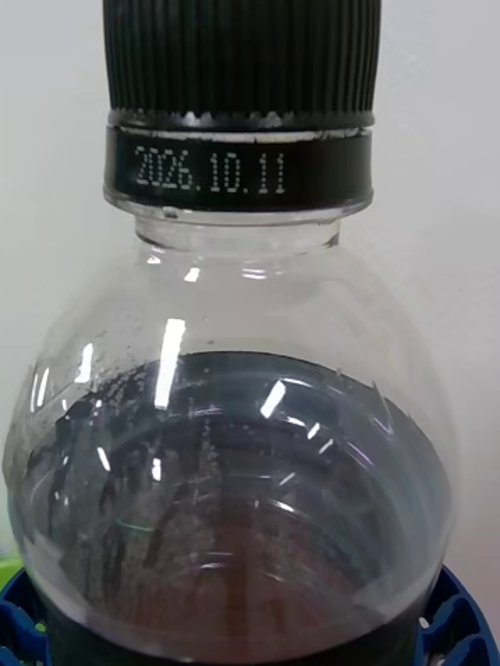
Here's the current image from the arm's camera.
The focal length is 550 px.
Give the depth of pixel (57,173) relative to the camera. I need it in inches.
9.7 in.
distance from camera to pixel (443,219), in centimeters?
19.7 cm.
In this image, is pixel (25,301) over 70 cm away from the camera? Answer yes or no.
No.
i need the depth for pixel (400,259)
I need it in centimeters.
20.7 cm.
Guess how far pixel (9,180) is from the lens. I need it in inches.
10.3 in.
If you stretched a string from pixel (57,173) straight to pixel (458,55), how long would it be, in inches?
6.6 in.
